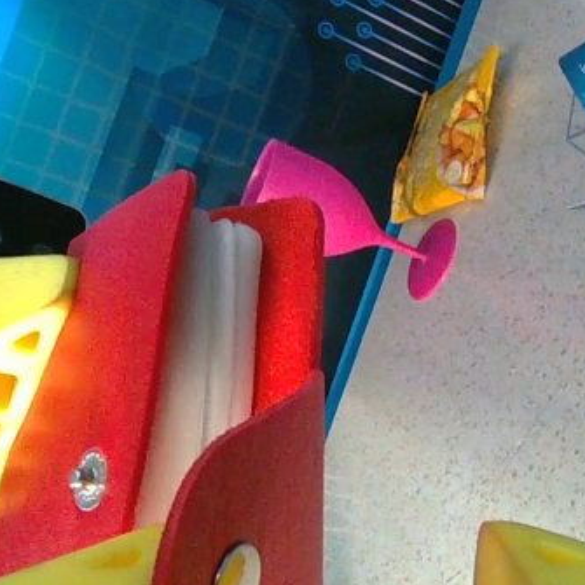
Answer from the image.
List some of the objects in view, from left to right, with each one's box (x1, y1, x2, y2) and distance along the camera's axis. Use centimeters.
1. pink plastic goblet: [241, 140, 458, 300], 52.2 cm
2. yellow snack packet: [391, 47, 499, 224], 57.8 cm

